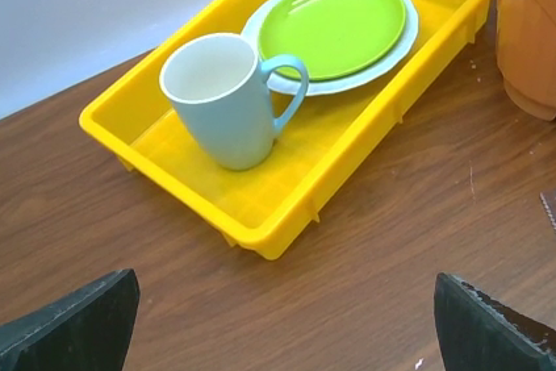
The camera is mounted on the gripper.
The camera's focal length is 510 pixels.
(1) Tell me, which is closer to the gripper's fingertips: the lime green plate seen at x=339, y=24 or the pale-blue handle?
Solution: pale-blue handle
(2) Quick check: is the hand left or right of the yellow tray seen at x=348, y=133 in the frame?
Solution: left
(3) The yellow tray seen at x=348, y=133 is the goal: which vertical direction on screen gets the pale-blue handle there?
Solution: down
